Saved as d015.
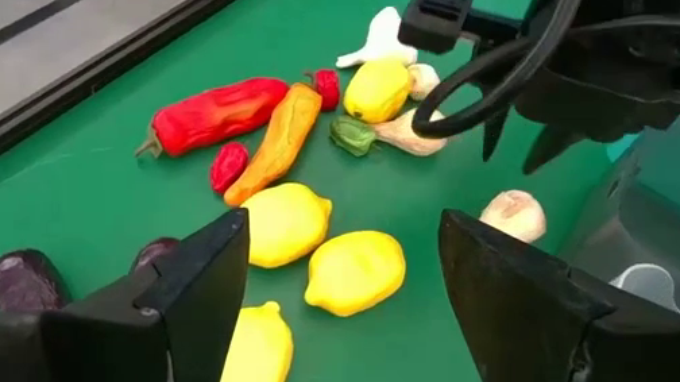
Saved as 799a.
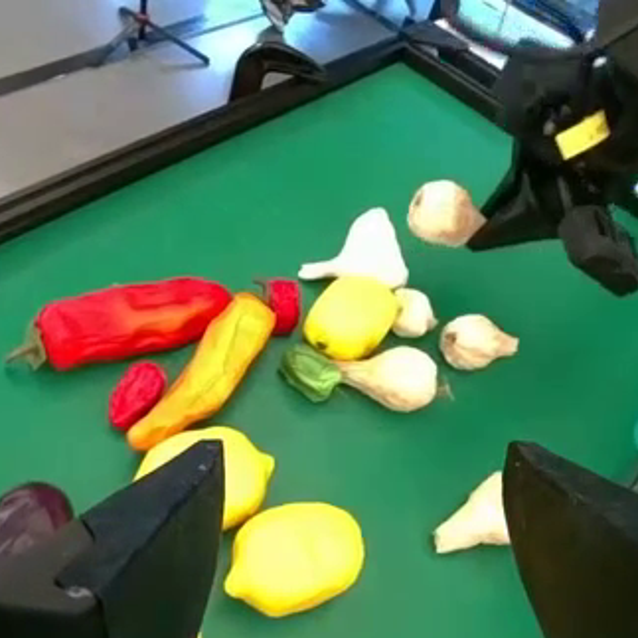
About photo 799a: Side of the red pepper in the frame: left.
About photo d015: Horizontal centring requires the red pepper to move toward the right.
